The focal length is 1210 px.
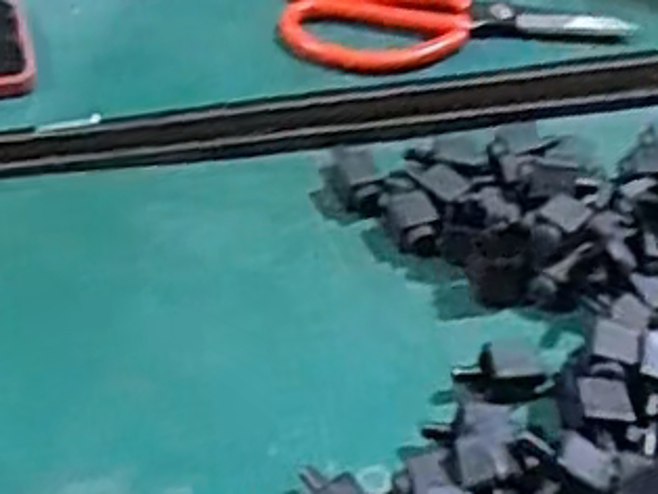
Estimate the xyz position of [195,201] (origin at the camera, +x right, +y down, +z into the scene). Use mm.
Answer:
(-56, -19, 513)

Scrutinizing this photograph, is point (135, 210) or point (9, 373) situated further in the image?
point (135, 210)

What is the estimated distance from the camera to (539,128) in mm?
539

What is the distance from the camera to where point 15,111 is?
0.536 metres

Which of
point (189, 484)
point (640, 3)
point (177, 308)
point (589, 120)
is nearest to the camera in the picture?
point (189, 484)

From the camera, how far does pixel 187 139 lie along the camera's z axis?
1.729 ft

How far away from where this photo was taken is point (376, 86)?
0.564 m

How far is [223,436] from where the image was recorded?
1.472ft

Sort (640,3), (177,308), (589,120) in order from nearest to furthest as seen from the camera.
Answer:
(177,308) → (589,120) → (640,3)

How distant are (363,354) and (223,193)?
98 mm

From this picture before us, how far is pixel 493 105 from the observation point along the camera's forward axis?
55.5 cm

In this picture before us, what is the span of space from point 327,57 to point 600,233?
0.168 meters

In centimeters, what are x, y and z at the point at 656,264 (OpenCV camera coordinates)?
(13.3, 0.7, 48.4)

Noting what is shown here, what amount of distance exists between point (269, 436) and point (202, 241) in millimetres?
94

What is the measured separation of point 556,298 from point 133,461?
0.577 ft

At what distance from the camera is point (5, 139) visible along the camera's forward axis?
0.521m

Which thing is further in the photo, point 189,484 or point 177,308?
point 177,308

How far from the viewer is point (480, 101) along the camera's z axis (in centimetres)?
55.6

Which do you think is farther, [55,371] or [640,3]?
[640,3]

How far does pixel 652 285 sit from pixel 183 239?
7.50 inches

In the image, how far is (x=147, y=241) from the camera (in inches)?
19.55

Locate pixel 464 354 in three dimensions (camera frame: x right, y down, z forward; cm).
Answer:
(5.3, 4.2, 47.4)

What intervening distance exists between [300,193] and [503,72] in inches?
4.87
